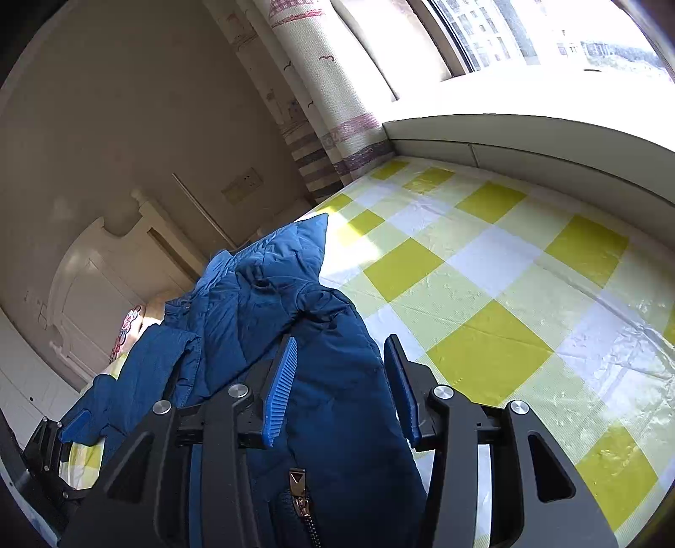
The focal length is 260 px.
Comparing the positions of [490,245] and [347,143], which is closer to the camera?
[490,245]

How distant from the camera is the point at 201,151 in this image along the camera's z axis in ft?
2.937

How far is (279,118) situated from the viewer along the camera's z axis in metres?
0.713

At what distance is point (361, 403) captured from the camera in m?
0.125

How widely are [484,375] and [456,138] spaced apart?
27.8 cm

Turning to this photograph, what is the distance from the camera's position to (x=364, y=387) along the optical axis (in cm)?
13.0

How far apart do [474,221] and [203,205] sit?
1.121 metres

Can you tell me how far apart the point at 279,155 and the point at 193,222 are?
49.0cm

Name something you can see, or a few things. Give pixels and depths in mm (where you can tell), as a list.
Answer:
- yellow-and-white checked sheet (506,295): 142 mm
- zipper (301,498): 96 mm
- striped curtain (321,139)

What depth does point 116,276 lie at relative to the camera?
966 millimetres

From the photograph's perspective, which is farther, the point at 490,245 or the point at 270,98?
the point at 270,98

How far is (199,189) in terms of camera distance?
0.969 meters

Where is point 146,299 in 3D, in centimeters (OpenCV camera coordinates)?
(-100.9, 10.3, 107.5)

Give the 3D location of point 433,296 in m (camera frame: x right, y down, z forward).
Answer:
(0.066, 0.011, 0.178)

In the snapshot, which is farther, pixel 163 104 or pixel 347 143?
pixel 163 104

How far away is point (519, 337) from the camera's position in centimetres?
12.0

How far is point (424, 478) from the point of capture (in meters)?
0.094

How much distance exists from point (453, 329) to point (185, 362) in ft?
0.774
